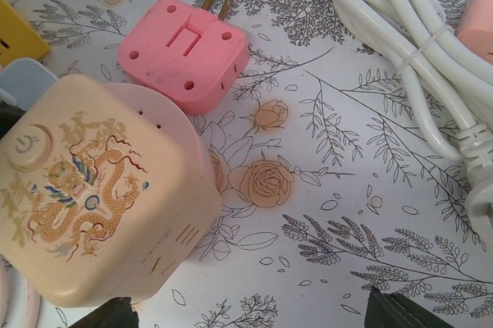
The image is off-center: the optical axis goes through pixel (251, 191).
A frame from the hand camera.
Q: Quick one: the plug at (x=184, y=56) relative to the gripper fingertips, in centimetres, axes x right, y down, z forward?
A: (-3.9, -10.8, 9.9)
